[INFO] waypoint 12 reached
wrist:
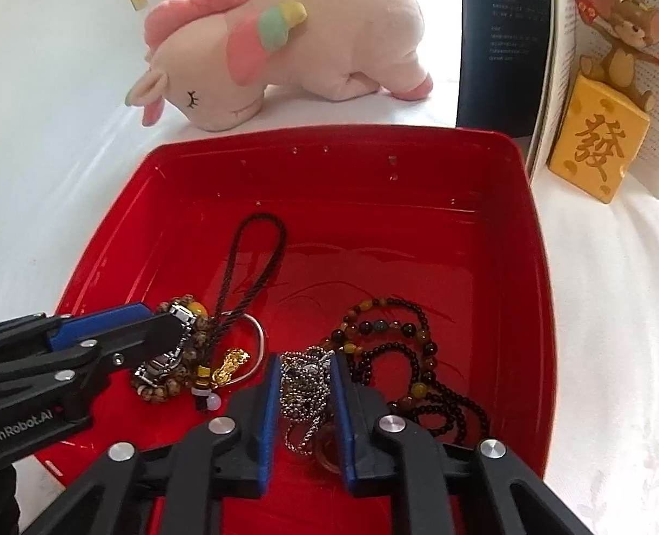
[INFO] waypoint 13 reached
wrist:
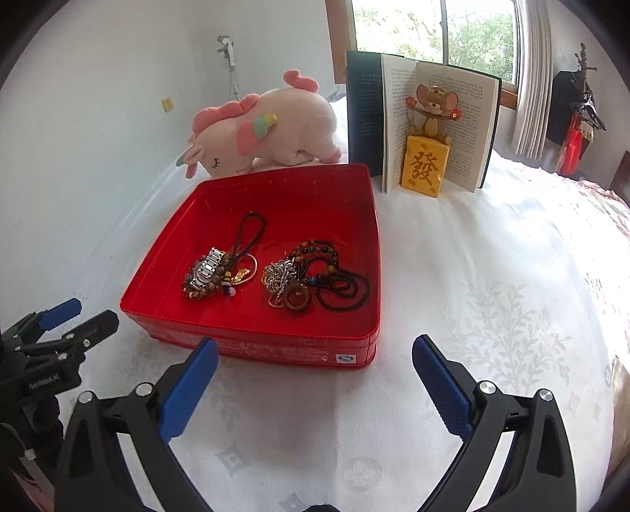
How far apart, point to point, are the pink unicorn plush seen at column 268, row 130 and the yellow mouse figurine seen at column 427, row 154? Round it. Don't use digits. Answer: twenty-six centimetres
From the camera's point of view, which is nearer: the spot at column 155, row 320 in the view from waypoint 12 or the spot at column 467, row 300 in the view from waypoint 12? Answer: the spot at column 155, row 320 in the view from waypoint 12
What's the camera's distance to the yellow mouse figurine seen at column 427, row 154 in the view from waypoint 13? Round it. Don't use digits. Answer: thirty centimetres
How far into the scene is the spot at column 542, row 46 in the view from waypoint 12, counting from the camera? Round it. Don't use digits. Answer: seventeen centimetres
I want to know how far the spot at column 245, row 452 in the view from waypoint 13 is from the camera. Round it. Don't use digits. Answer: fifteen centimetres
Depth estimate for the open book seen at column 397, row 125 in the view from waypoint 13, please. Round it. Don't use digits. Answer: twenty-eight centimetres
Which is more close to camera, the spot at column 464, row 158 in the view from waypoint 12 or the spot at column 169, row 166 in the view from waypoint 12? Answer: the spot at column 464, row 158 in the view from waypoint 12
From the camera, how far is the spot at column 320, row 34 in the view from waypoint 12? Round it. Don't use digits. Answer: twenty-three centimetres
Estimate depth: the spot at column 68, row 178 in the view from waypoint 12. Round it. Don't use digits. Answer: thirty-nine centimetres
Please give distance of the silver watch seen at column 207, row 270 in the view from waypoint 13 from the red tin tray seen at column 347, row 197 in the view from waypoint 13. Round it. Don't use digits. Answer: twenty-one centimetres
